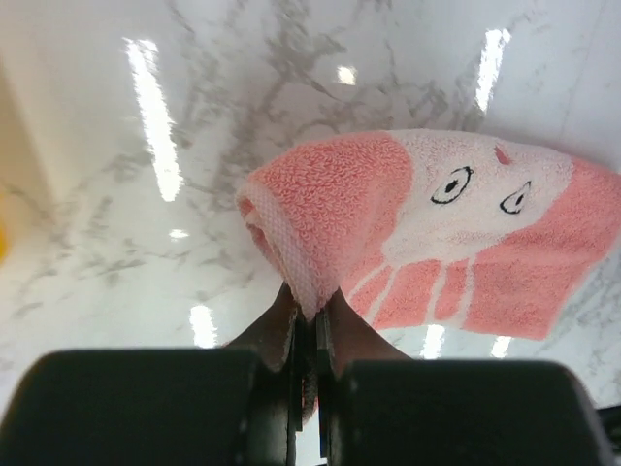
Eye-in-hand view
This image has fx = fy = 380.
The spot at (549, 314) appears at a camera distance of 24.8 cm.
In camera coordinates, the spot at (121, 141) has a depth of 16.9 cm.
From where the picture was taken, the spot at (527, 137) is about 20.9 cm away.
